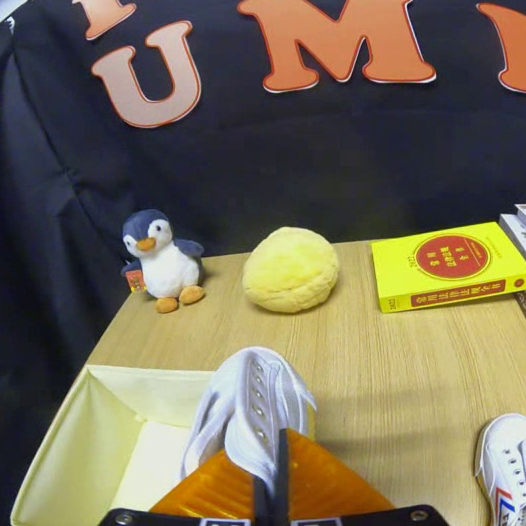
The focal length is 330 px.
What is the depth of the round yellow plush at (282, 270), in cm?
53.6
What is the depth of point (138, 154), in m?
0.737
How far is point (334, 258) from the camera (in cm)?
53.1
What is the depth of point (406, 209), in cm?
68.0
